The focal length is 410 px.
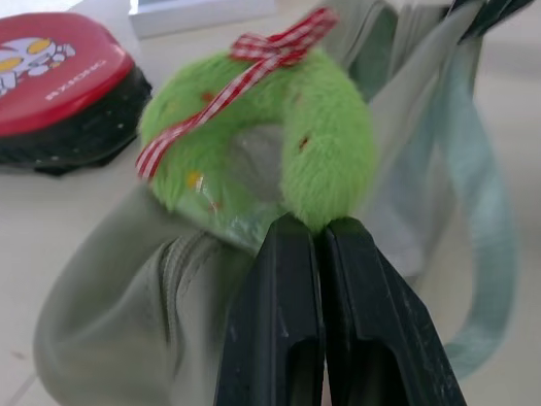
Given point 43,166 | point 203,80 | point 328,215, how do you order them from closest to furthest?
point 328,215 < point 203,80 < point 43,166

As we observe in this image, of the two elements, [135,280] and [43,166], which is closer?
[135,280]

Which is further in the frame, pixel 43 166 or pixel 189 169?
pixel 43 166

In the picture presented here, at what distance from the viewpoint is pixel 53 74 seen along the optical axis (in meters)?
0.346

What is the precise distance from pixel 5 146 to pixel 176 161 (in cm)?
27.8

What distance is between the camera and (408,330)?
0.062 metres

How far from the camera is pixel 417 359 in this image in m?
0.059

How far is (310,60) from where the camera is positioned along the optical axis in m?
0.105

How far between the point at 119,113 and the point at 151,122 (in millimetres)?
240

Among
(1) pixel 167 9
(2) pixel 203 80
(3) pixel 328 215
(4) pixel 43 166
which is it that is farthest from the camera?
(1) pixel 167 9

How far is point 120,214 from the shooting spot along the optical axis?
13.1 cm

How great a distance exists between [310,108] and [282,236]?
0.035 metres

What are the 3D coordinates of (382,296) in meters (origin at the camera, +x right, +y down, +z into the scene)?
(0.018, 0.015, 0.067)

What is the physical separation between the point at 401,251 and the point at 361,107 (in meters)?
0.165

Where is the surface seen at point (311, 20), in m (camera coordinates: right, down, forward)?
(0.011, -0.048, 0.106)

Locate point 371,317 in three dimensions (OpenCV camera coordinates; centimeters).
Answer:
(1.6, 1.8, 6.3)

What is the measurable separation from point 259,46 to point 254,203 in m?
0.043

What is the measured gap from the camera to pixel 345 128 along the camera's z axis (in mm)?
93

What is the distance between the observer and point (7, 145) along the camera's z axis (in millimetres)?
322

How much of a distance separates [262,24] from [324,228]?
0.487 meters

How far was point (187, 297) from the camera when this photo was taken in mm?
109

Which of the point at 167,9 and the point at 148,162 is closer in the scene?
the point at 148,162

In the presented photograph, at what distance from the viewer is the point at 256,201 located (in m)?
0.111
